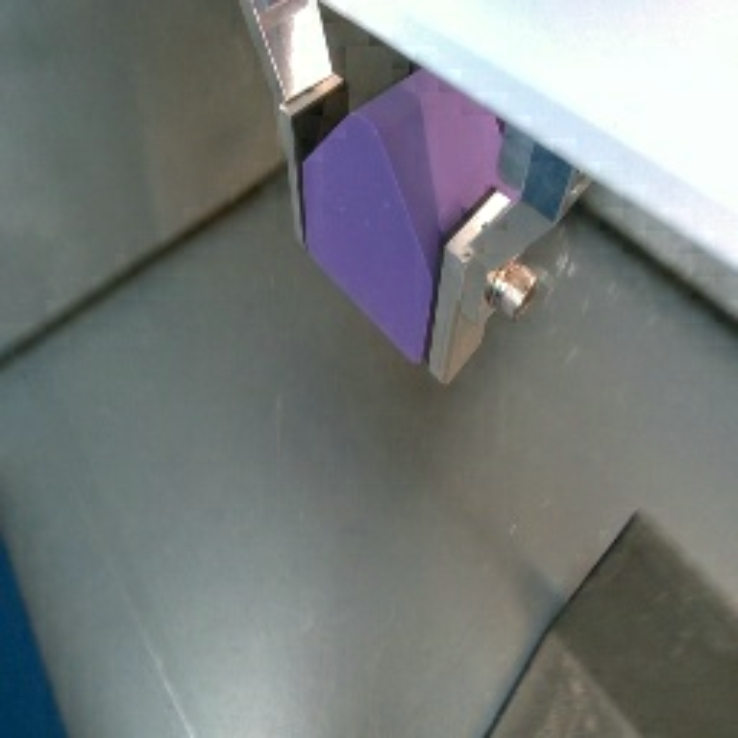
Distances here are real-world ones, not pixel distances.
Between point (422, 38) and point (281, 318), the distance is 14.5 cm.
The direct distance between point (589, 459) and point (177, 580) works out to 16.3 cm.
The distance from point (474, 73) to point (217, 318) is 16.4 cm.
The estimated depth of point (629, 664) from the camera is 13.7 cm.
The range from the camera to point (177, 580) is 15.9 cm.
